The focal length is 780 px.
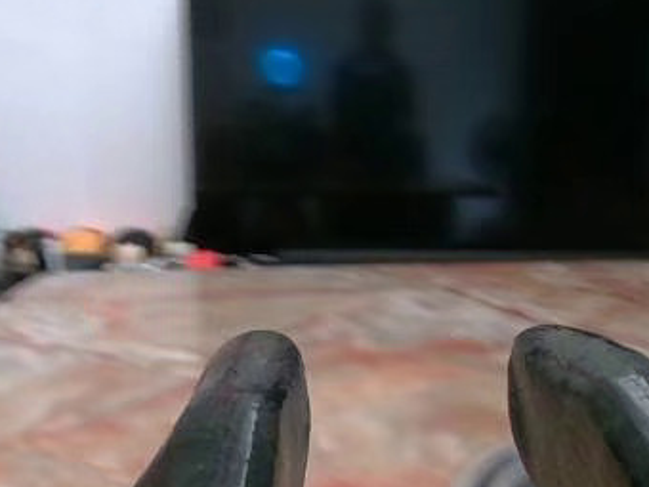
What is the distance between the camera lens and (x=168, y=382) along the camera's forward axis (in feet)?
1.83

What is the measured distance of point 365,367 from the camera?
0.59m

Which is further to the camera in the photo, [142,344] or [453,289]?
[453,289]

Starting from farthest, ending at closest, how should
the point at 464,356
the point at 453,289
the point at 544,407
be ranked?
the point at 453,289 > the point at 464,356 > the point at 544,407

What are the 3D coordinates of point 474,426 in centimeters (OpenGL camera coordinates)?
(9.3, -11.4, -47.2)

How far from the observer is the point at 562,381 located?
0.264 feet

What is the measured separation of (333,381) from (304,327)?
150 millimetres

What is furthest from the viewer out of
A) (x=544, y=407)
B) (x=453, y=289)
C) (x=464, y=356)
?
(x=453, y=289)

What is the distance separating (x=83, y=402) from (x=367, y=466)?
8.49 inches

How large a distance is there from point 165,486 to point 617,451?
0.04 meters

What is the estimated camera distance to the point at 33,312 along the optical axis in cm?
78.2

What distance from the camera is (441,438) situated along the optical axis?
454 mm

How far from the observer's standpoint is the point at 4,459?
1.420 ft

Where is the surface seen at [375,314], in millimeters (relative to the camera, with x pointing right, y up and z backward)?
(49, -69, -751)

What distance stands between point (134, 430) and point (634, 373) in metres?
0.44

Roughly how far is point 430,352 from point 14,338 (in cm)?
36.8

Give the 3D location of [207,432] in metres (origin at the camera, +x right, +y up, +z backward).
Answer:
(-0.011, -0.017, -0.070)

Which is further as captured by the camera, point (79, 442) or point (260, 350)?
point (79, 442)

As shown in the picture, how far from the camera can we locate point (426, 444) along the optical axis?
448 millimetres

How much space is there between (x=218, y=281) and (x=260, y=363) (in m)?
0.82

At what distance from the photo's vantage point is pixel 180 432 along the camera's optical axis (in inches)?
2.85

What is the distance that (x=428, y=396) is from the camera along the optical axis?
1.722 ft
